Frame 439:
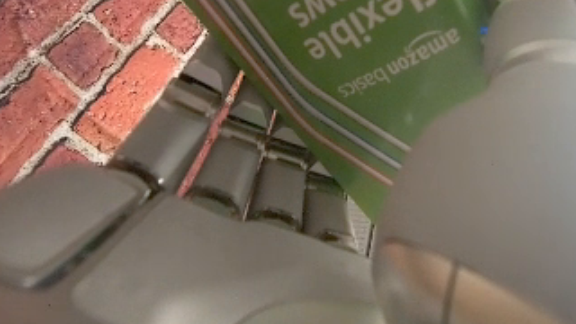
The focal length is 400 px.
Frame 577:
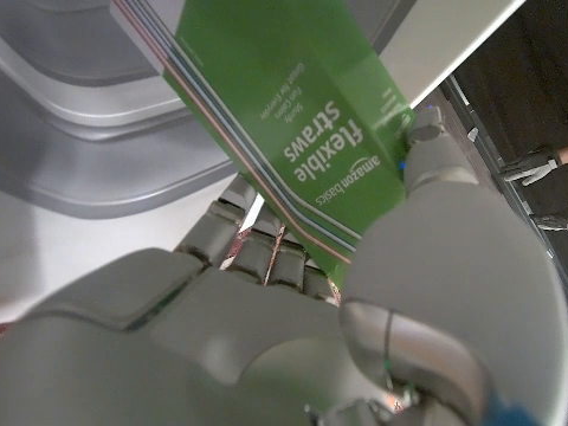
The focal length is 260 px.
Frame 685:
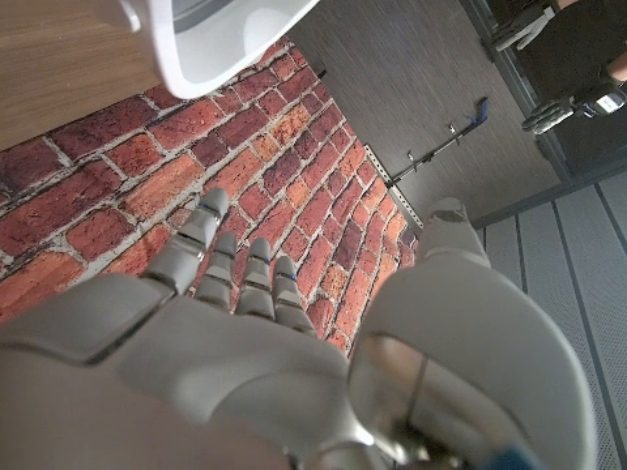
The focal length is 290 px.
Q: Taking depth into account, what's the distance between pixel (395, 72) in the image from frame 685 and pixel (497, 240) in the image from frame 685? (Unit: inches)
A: 46.9 inches.
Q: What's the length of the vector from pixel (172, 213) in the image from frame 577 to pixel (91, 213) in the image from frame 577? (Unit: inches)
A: 1.7 inches.
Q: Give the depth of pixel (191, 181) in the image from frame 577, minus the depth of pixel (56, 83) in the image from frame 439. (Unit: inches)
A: -11.5 inches.
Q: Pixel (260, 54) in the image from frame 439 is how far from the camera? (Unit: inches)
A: 4.3 inches.
